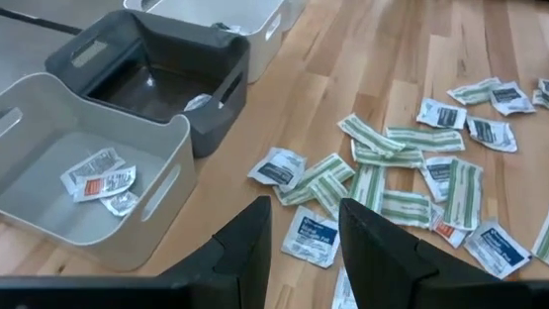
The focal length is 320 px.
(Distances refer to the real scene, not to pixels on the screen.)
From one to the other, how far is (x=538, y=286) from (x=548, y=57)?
63.4 cm

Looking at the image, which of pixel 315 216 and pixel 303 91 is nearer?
pixel 315 216

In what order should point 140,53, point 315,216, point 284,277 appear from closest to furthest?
point 284,277 < point 315,216 < point 140,53

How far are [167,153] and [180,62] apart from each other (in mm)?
156

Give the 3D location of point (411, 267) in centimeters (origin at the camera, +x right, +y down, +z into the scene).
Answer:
(2.7, 2.2, 6.2)

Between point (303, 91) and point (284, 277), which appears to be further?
point (303, 91)

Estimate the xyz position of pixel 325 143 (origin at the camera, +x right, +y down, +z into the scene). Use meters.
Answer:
(0.061, -0.013, 0.381)

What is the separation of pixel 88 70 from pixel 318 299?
369 millimetres

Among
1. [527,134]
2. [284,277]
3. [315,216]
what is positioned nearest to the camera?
[284,277]

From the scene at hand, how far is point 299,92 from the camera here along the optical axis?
43.8cm

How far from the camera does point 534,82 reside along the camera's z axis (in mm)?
457

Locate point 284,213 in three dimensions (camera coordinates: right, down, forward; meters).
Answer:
(0.010, 0.059, 0.322)

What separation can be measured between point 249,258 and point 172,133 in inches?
11.04

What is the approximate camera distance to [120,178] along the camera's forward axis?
34.2 centimetres

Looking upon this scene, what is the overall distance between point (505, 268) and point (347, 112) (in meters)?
0.237

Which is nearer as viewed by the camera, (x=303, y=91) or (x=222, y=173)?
(x=222, y=173)

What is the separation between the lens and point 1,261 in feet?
0.955

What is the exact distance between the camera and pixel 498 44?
1.699 feet

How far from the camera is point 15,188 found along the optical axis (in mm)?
334

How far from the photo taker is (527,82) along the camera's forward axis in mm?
457

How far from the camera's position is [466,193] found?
1.099 ft

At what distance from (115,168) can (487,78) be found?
20.25 inches

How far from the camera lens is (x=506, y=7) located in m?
0.598
